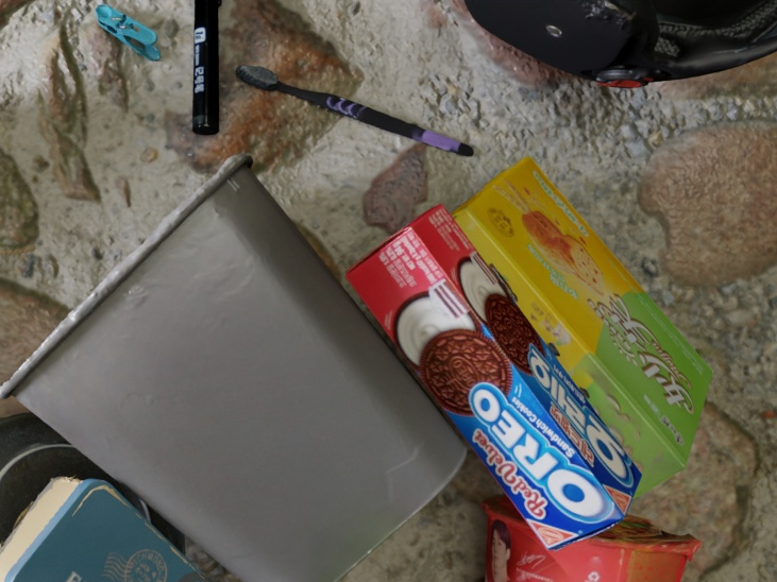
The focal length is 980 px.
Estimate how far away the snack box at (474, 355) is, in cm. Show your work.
Endpoints: (391, 237), (606, 530)
Physical size ~ 21.3 cm
Size in pixels = sqrt((606 - 391)**2 + (530 - 237)**2) = 363 px
Distance from the camera = focal length * physical size / size in pixels = 980 * 21.3 / 363 = 57.5 cm
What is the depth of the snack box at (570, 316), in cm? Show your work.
Endpoints: (496, 174), (686, 465)
Physical size ~ 23.3 cm
Size in pixels = sqrt((686 - 496)**2 + (465 - 174)**2) = 348 px
Distance from the camera = focal length * physical size / size in pixels = 980 * 23.3 / 348 = 65.6 cm
